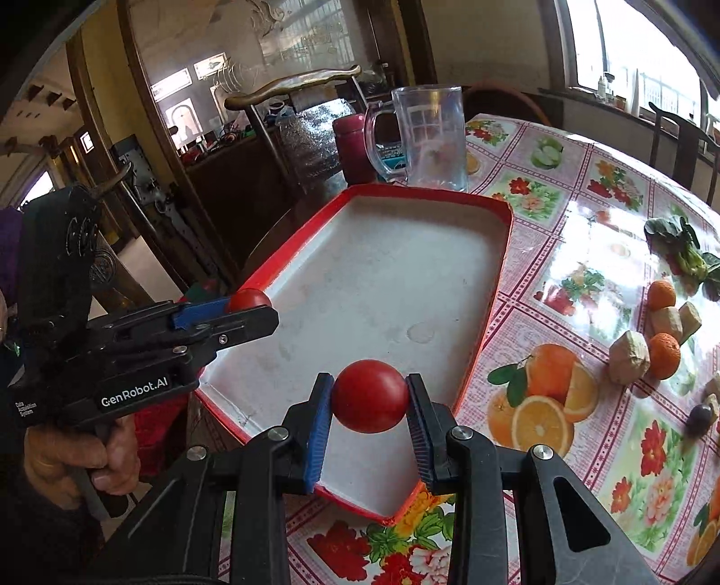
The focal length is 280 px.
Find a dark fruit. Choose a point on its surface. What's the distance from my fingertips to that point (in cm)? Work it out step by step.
Where the fingertips would meet: pixel (369, 385), depth ≈ 12.9 cm
Dark fruit: pixel (371, 397), depth ≈ 9.9 cm
Forward = object depth − fingertip depth = 9.9 − 12.9 = -3.0 cm
Right of the fingertips ≈ 0.0 cm
Down from the fingertips ≈ -0.4 cm
Straight-line distance = √(forward² + right² + down²) = √((-3.0)² + 0.0² + (-0.4)²) = 3.0 cm
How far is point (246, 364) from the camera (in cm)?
22.0
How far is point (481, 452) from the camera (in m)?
0.065
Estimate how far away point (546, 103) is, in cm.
96.3
